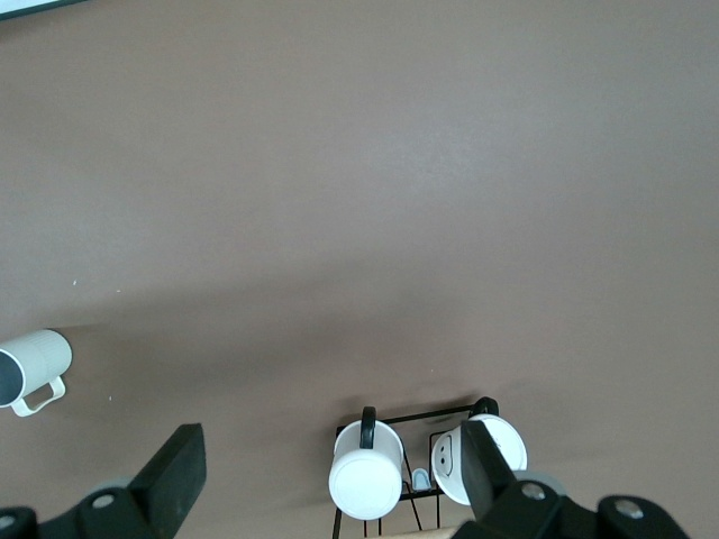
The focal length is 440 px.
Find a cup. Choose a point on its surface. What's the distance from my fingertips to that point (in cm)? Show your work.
Where the fingertips would meet: pixel (333, 429), depth ≈ 16.4 cm
Cup: pixel (34, 359), depth ≈ 58.0 cm
Forward = object depth - fingertip depth = 58.0 - 16.4 = 41.6 cm
Right of the fingertips ≈ -43.1 cm
Down from the fingertips ≈ 6.0 cm
Total distance = √(forward² + right² + down²) = √(41.6² + (-43.1)² + 6.0²) = 60.2 cm
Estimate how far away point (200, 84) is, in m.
0.585
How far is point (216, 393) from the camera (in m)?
0.656
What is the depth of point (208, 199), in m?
0.610
